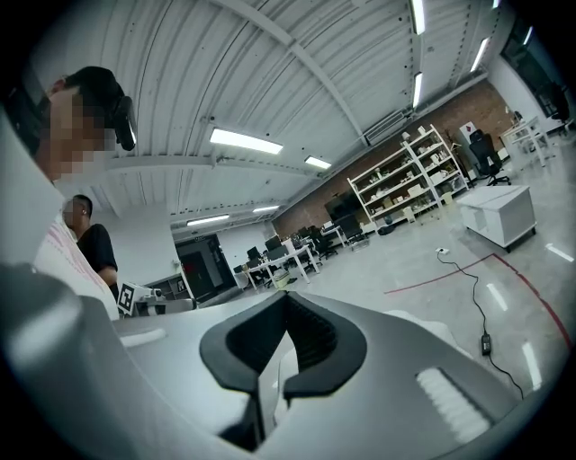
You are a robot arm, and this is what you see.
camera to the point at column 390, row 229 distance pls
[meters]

3.210 meters

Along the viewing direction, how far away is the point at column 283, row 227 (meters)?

6.519 meters

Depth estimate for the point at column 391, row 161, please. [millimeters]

3286 millimeters

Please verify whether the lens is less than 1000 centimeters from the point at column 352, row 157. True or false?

true

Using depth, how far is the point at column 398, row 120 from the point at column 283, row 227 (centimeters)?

595.7 centimeters

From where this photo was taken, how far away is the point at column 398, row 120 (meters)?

2.561 meters

